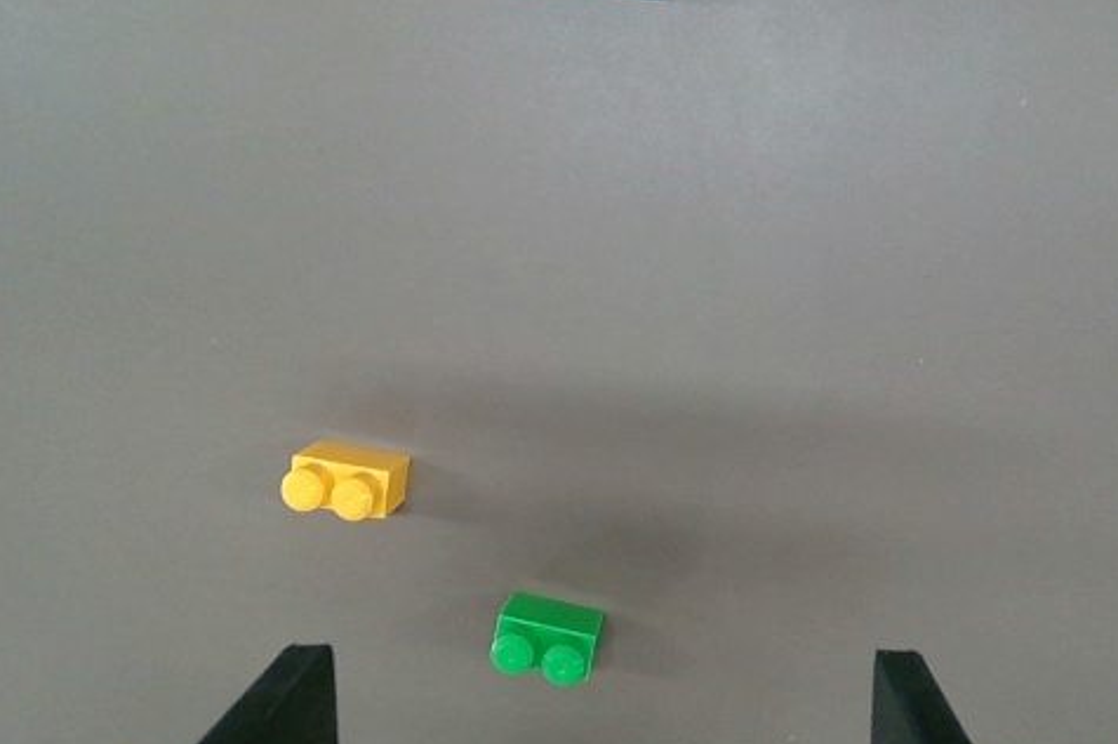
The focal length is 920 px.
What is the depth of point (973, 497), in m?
0.578
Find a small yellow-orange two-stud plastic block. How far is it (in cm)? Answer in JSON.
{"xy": [358, 481], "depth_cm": 55.0}
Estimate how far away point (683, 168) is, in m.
0.564
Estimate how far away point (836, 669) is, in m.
0.598
